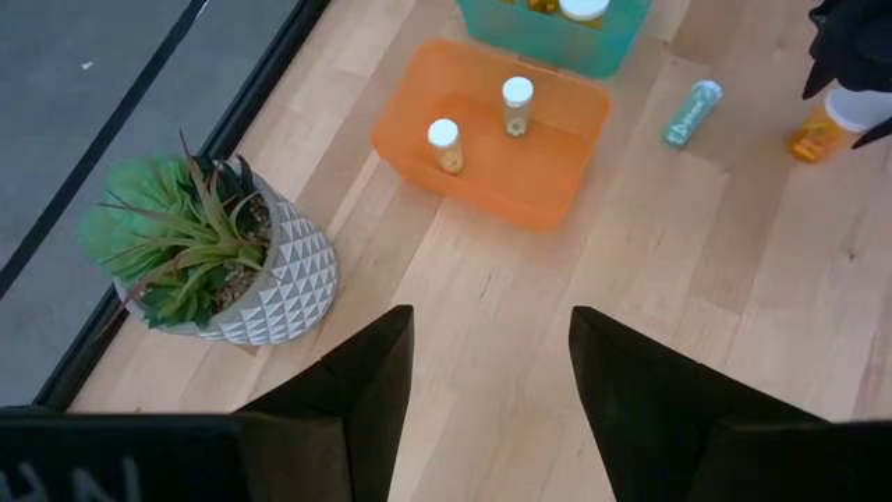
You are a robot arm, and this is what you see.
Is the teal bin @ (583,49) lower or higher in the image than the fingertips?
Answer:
higher
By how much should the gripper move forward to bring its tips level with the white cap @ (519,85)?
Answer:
32.8 centimetres
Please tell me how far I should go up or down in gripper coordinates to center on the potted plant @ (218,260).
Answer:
4.8 centimetres down
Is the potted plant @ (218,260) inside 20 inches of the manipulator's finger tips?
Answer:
yes
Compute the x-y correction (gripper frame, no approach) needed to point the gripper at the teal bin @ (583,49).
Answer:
11.7 centimetres to the right, then 9.4 centimetres up
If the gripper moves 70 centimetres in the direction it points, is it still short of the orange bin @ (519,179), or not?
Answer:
no
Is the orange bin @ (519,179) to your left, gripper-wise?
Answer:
no
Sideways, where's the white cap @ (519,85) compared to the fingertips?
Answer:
5.0 centimetres to the right
